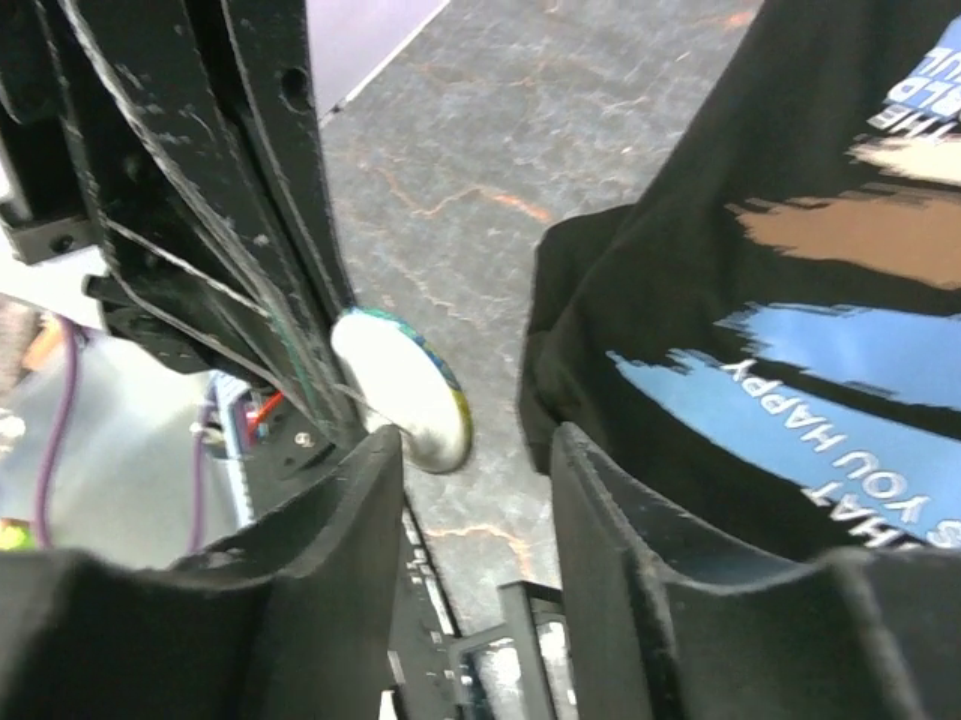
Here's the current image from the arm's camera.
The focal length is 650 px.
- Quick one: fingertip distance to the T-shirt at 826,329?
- 8 inches
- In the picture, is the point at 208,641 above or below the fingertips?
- below
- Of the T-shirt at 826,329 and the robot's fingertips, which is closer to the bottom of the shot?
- the robot's fingertips
